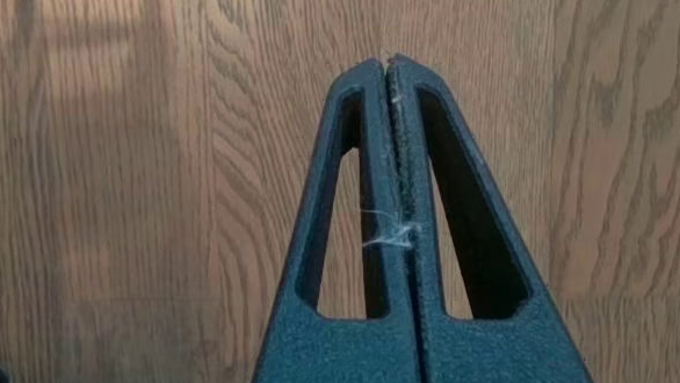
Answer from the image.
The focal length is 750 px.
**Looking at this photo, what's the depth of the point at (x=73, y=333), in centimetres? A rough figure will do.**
60 cm

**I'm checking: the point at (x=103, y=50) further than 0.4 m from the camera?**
yep

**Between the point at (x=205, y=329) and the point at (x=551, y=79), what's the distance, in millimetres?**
326 mm

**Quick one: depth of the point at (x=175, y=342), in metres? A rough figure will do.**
0.60 m

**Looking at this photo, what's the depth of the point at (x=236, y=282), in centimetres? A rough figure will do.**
59 cm

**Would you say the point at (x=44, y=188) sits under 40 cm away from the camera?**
nope

